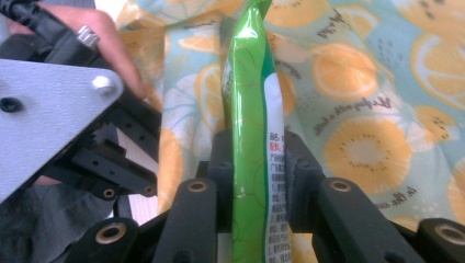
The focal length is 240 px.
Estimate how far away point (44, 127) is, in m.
0.10
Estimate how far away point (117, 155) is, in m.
0.14
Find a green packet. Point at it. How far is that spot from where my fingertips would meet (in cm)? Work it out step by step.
Where the fingertips would meet: pixel (251, 145), depth: about 11.2 cm
Green packet: pixel (252, 98), depth: about 8.0 cm
Ahead = object depth - fingertip depth = 8.0 - 11.2 = -3.2 cm
Right of the fingertips: about -0.2 cm
Down from the fingertips: about -1.8 cm
Total distance = sqrt(ahead^2 + right^2 + down^2) = sqrt((-3.2)^2 + (-0.2)^2 + (-1.8)^2) = 3.7 cm
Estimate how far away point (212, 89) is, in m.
0.14
